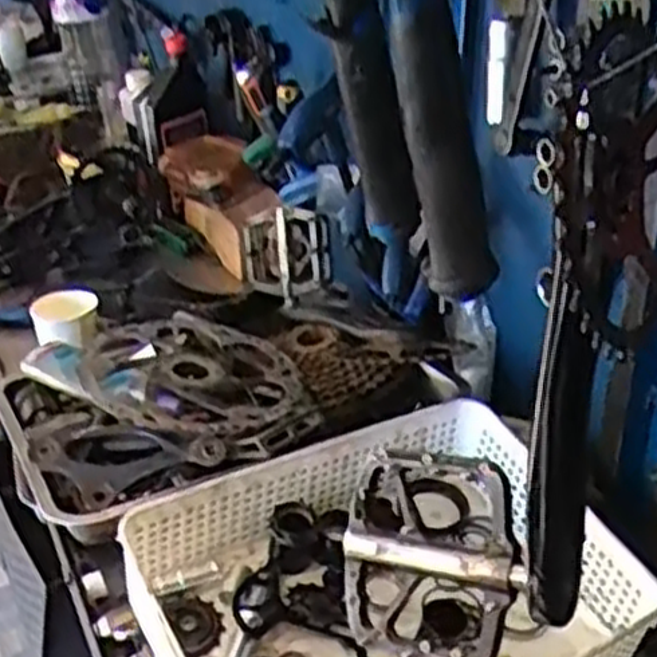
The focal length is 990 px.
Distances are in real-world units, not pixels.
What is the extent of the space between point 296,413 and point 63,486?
20.1cm

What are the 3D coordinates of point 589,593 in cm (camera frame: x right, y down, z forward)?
(19.5, 19.9, 73.5)

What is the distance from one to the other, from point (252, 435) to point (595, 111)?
0.492m

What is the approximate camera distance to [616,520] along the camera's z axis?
792 mm

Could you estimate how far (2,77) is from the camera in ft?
6.382

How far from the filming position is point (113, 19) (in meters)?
1.641

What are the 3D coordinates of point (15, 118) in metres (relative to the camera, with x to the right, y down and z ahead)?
(-0.560, -0.375, 1.781)

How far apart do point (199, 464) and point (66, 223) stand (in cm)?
58.3

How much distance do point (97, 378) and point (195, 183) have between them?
465mm

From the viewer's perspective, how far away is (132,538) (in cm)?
69.5

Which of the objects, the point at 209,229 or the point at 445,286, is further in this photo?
the point at 209,229

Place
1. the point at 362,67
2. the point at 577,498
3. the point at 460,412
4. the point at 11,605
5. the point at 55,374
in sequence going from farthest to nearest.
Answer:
the point at 11,605 > the point at 55,374 > the point at 460,412 > the point at 362,67 > the point at 577,498

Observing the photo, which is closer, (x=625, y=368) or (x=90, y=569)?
(x=625, y=368)

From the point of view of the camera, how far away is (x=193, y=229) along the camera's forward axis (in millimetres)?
1364

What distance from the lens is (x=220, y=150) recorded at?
1.315 metres

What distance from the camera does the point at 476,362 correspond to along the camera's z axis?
2.984 ft

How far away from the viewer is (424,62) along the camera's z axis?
51.1cm

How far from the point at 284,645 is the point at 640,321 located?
0.344 metres

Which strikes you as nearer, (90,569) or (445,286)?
(445,286)

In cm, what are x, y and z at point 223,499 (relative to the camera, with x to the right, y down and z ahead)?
(-7.9, 12.8, 73.7)

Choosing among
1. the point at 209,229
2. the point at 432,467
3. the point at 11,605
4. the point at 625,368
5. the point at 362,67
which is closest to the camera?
the point at 432,467

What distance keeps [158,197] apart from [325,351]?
487mm

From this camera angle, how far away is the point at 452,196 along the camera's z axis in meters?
0.561
